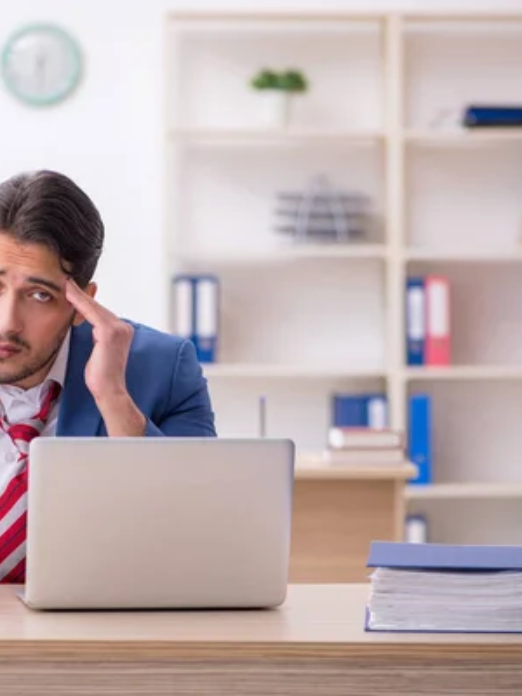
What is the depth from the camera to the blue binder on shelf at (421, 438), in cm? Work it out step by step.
Opposite edges: (419, 393), (419, 484)
Actual span parallel to the image plane ≈ 34.6 cm
Span in the image = 484 - 393 = 91 px
Focal length ≈ 1480 px
Depth = focal length · actual span / span in the image = 1480 · 34.6 / 91 = 562.7 cm
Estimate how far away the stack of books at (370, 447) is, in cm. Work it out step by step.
Opposite edges: (327, 445), (403, 446)
Actual span parallel to the image plane ≈ 23.3 cm
Span in the image = √((403 - 327)² + (446 - 445)²) = 76 px
Depth = focal length · actual span / span in the image = 1480 · 23.3 / 76 = 453.7 cm
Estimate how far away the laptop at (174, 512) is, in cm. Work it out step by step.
Opposite edges: (27, 523), (291, 523)
Actual span parallel to the image plane ≈ 34.5 cm
Span in the image = 291 - 27 = 264 px
Depth = focal length · actual span / span in the image = 1480 · 34.5 / 264 = 193.4 cm
